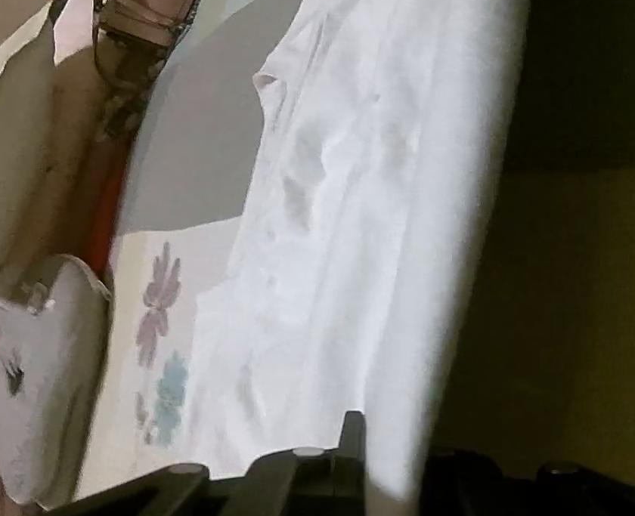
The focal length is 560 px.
[request] Determine the additional camera distance of pixel (20, 94) over pixel (308, 468). I need it in inches. Reply in plain English.
[reply] Pixel (20, 94) is farther from the camera than pixel (308, 468) by 22.8 inches.
[request] Range to pixel (621, 16), in inches? Reply in plain English.
[reply] The camera is separated from pixel (621, 16) by 6.0 inches.
[request] In the actual world, pixel (20, 94) is how far from pixel (308, 468), in inches? Reply in plain English.
[reply] Pixel (308, 468) lies at a distance from pixel (20, 94) of about 30.1 inches.
[request] distance camera pixel (249, 114)
I need it in inches. Reply in plain English.
[reply] Seen from the camera, pixel (249, 114) lies at a depth of 16.0 inches.
[request] Please tell me the depth of pixel (59, 332) as seen from the camera. I need it in inches. Reply in plain English.
[reply] The camera is separated from pixel (59, 332) by 23.4 inches.
[request] What depth does the camera see pixel (512, 209) at, in inches? Reply in plain English.
[reply] Relative to the camera, pixel (512, 209) sits at a depth of 6.8 inches.
